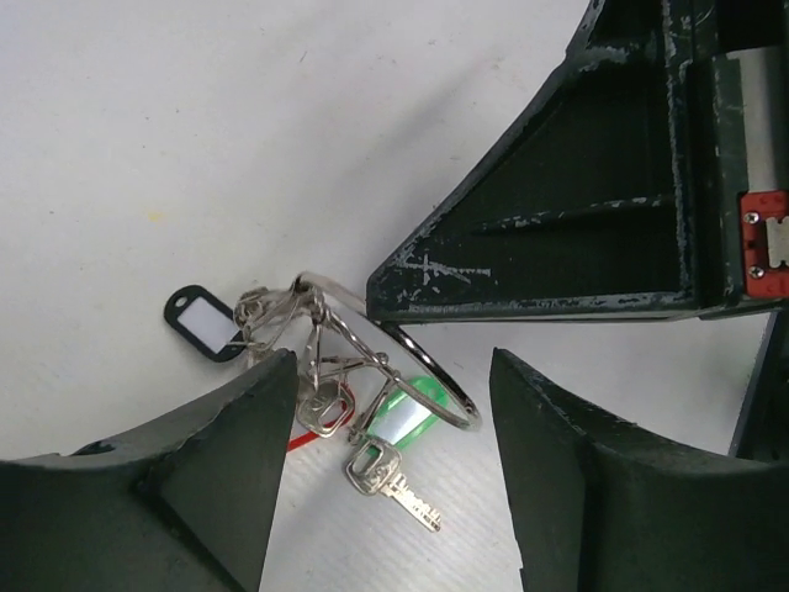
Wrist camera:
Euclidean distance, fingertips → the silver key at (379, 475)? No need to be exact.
~4 inches
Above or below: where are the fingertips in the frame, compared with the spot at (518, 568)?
above
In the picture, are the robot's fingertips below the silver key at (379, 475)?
no
